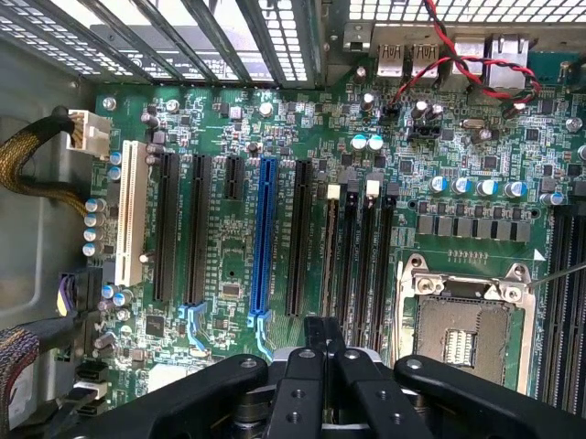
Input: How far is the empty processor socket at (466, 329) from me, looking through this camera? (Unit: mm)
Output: 201 mm
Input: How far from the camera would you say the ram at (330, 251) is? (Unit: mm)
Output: 206 mm
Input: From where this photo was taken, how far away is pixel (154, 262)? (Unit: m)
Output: 0.214 m
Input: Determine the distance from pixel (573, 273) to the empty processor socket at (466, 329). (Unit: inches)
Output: 2.5 in
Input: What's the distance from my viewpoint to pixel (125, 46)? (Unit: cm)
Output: 17.2 cm
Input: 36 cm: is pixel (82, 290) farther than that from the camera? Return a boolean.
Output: false
